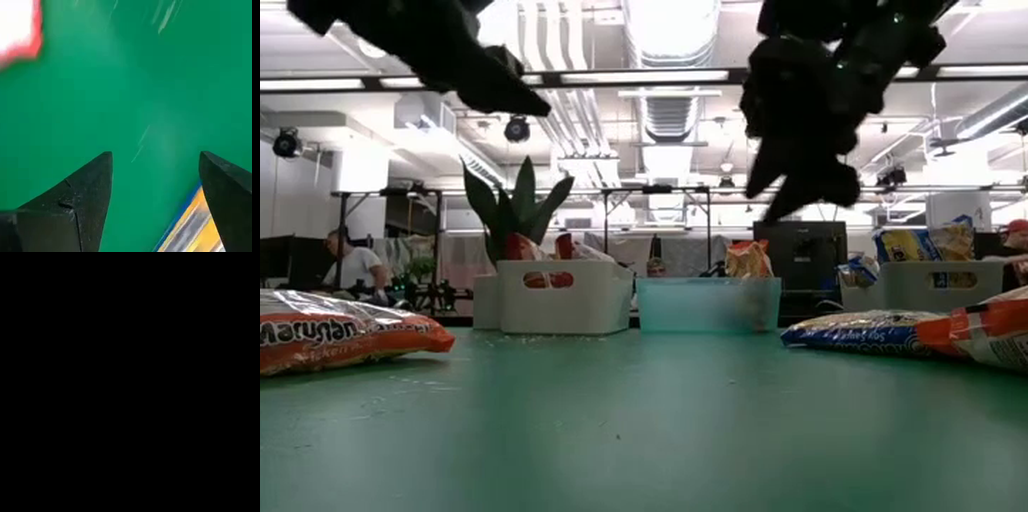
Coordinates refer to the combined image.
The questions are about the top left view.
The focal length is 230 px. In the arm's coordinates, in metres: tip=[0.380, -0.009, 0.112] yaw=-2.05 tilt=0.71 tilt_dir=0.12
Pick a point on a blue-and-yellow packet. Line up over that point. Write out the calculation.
Blue-and-yellow packet: pixel (197, 224)
Spot straight below the gripper: (203, 169)
Gap right in the picture ≈ -0.006 m
Gap up in the picture ≈ -0.045 m
Picture right, in the arm's axes = (cos(yaw), sin(yaw)) = (cos(-2.05), sin(-2.05)) = (-0.461, -0.887)
Picture up, in the arm's axes = (-sin(yaw), cos(yaw)) = (0.887, -0.461)
Move = gap right * picture right + gap up * picture up = -0.006 * (-0.461, -0.887) + (-0.045) * (0.887, -0.461) = (-0.037, 0.026) m
Goal = tip + move = (0.380, -0.009) + (-0.037, 0.026) = (0.343, 0.017) m
Distance to move = sqrt((-0.037)^2 + 0.026^2) = 0.045 m
Already lined up (within 0.02 m)? 0.045 >= 0.02, so no
